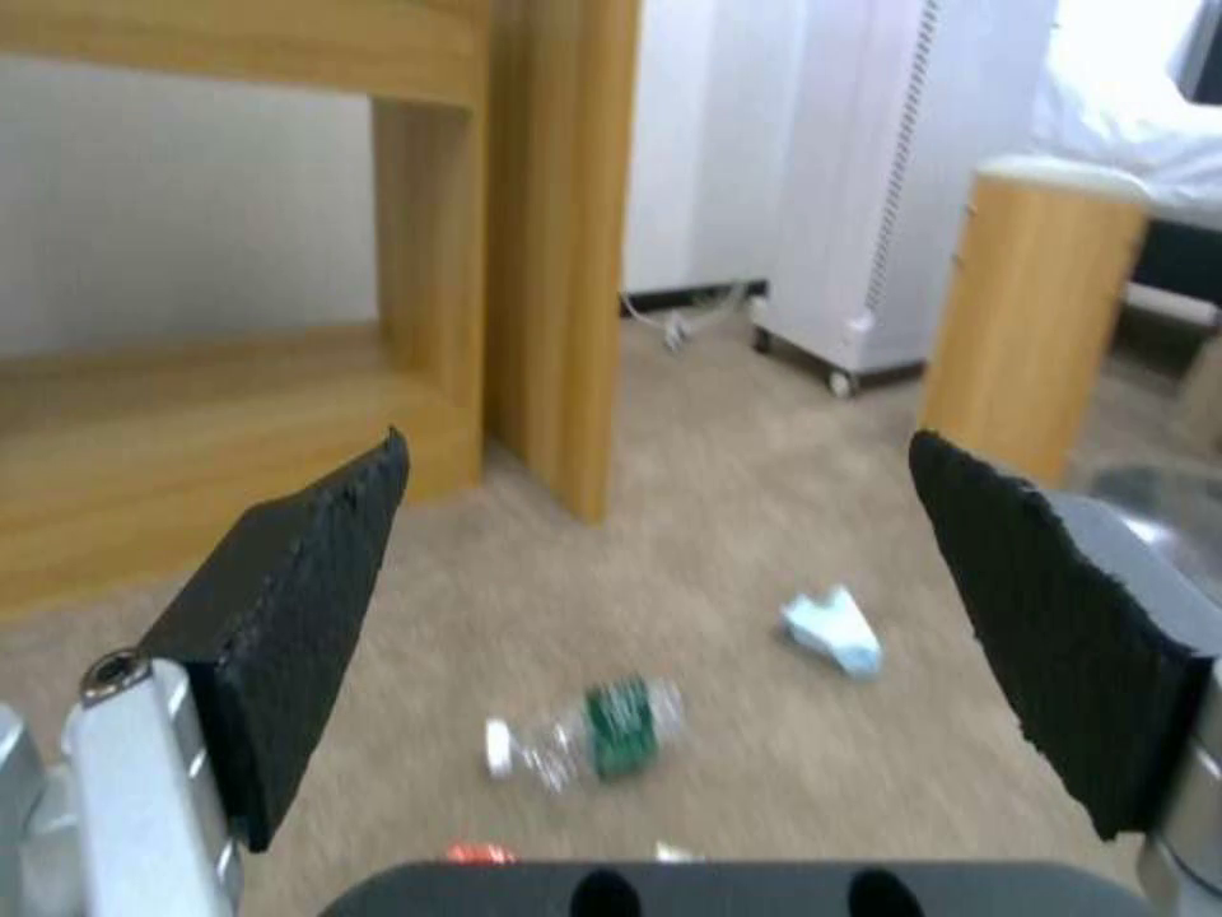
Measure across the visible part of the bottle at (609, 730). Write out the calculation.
Actual size ≈ 14.5 cm
Opposite edges: (489, 768), (681, 708)
Size in pixels = √((681 - 489)² + (768 - 708)²) = 201 px
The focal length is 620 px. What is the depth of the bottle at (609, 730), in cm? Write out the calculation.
Distance from the camera = focal length · actual size / size in pixels = 620 · 14.5 / 201 = 44.7 cm
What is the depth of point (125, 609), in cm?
53.4
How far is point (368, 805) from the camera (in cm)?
41.6
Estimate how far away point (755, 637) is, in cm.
59.9
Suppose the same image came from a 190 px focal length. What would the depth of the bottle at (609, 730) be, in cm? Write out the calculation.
Distance from the camera = focal length · actual size / size in pixels = 190 · 14.5 / 201 = 13.7 cm
